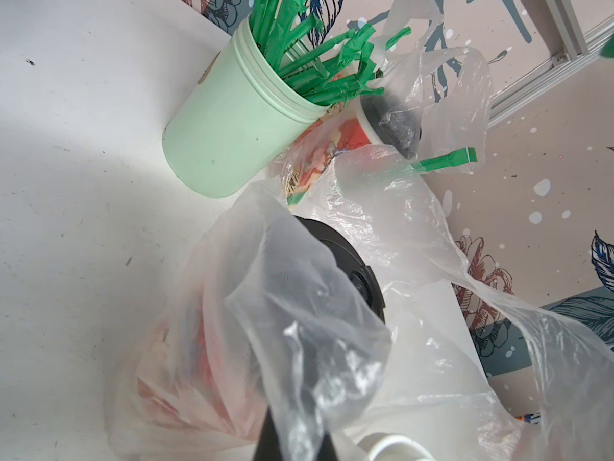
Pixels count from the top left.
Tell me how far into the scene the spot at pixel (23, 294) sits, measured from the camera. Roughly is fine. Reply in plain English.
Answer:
The z-distance from the camera to the spot at pixel (23, 294) is 0.22 m.
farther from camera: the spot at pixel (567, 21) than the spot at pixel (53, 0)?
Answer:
yes
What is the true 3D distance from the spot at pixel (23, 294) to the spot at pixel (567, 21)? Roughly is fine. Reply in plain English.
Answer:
The straight-line distance between the spot at pixel (23, 294) and the spot at pixel (567, 21) is 0.91 m.
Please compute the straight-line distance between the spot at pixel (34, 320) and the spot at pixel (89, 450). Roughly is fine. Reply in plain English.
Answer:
The 3D distance between the spot at pixel (34, 320) and the spot at pixel (89, 450) comes to 0.08 m.
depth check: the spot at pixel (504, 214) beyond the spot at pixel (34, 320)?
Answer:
yes
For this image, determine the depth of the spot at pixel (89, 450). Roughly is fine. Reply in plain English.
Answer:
The spot at pixel (89, 450) sits 0.22 m from the camera.
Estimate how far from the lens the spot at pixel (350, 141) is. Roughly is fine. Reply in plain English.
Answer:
The distance from the camera to the spot at pixel (350, 141) is 0.38 m.
